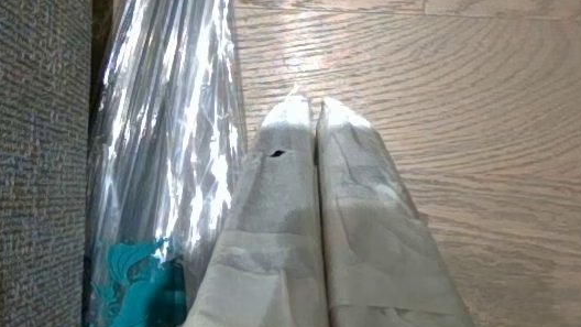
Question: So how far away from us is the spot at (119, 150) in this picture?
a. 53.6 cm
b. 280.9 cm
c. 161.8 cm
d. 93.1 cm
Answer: a. 53.6 cm

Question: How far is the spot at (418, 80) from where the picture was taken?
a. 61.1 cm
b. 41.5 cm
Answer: a. 61.1 cm

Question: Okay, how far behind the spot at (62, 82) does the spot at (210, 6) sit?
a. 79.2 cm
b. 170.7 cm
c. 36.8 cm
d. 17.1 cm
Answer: d. 17.1 cm

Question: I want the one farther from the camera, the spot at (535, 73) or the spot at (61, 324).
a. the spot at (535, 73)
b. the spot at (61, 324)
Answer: a. the spot at (535, 73)

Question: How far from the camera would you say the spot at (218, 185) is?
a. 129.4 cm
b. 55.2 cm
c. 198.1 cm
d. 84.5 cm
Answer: b. 55.2 cm

